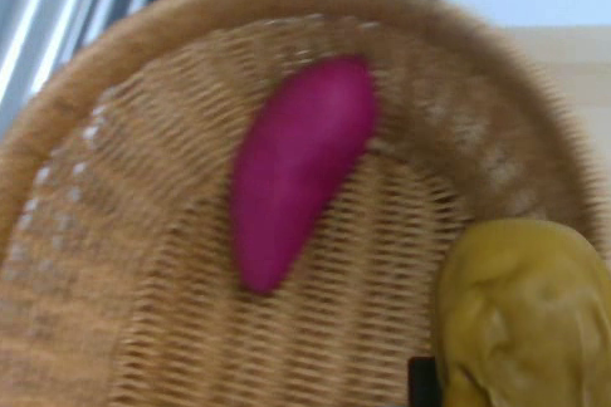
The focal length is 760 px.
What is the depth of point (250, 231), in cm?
33.6
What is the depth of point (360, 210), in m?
0.355
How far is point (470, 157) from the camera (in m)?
0.335
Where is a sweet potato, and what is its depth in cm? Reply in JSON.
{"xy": [297, 166], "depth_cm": 33.2}
